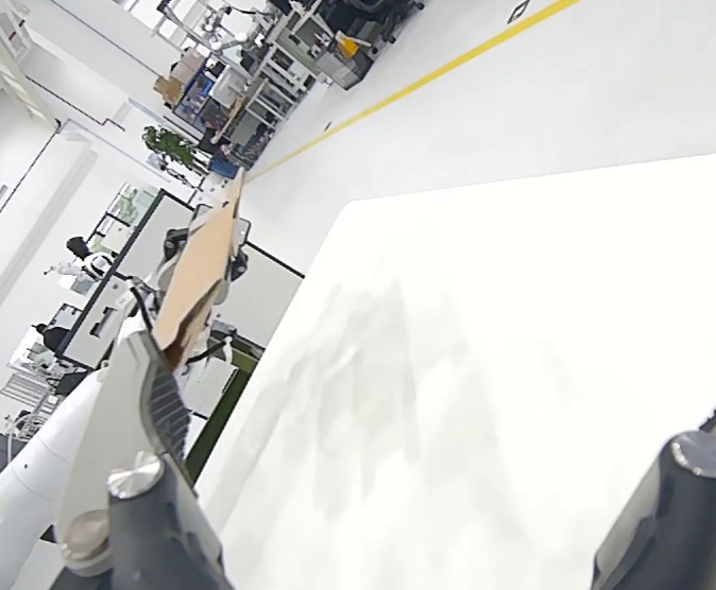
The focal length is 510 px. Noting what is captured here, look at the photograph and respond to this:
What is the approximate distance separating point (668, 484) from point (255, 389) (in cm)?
78.1

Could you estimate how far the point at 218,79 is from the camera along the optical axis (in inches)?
199.39

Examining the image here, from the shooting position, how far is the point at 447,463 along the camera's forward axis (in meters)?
0.368

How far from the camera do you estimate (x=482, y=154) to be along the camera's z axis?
1959 mm

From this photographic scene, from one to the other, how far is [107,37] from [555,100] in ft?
16.052

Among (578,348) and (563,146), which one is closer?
(578,348)

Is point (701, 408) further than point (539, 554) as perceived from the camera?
No

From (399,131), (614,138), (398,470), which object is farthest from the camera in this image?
(399,131)

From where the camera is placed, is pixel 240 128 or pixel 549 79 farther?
pixel 240 128

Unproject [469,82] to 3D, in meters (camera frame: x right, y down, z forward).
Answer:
(0.533, -1.066, 2.455)

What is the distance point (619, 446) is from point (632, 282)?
4.11 inches

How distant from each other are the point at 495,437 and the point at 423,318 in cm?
17.2

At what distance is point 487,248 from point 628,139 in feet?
3.666

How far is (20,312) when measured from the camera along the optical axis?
609.5 cm

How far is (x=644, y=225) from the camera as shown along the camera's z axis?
0.307 metres

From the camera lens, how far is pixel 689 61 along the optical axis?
4.058 feet

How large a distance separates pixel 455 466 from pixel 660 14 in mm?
1740

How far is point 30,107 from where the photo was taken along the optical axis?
6.246 meters

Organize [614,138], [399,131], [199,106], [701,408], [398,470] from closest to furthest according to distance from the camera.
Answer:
[701,408]
[398,470]
[614,138]
[399,131]
[199,106]

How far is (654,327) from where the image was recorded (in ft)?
0.878

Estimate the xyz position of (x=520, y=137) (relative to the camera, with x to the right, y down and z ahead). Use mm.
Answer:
(581, -585, 1793)

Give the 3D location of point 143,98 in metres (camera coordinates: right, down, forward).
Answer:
(-2.129, -1.958, 5.291)

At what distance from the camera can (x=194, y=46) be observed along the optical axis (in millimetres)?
5506
